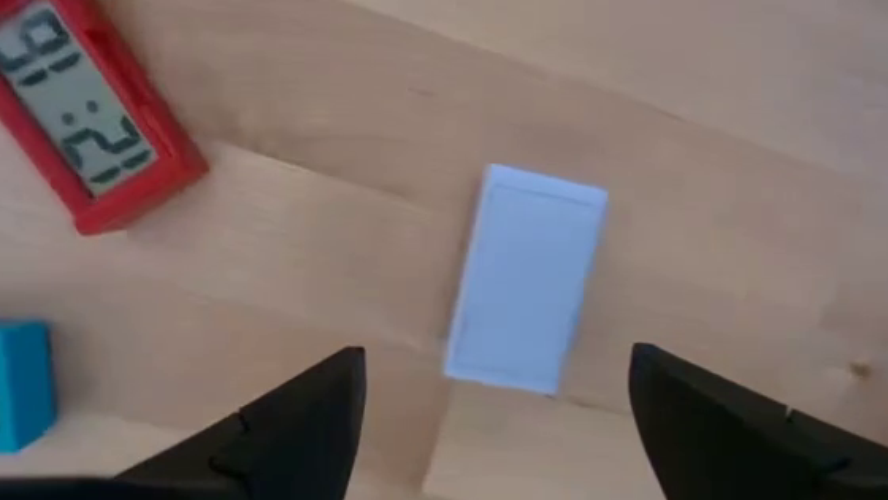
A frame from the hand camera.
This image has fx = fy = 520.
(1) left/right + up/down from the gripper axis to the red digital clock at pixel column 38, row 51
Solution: The gripper should go 11.7cm to the left and 6.4cm up.
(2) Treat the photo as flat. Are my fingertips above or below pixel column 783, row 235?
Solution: In the photo, the fingertips are below pixel column 783, row 235.
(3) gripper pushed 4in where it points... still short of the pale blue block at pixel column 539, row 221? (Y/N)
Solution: N
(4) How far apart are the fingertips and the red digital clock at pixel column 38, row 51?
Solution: Estimated at 14.1cm.
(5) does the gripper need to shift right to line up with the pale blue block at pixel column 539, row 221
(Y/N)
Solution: Y
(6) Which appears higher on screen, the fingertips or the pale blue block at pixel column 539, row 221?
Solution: In the camera image, the pale blue block at pixel column 539, row 221 appears higher than the fingertips.
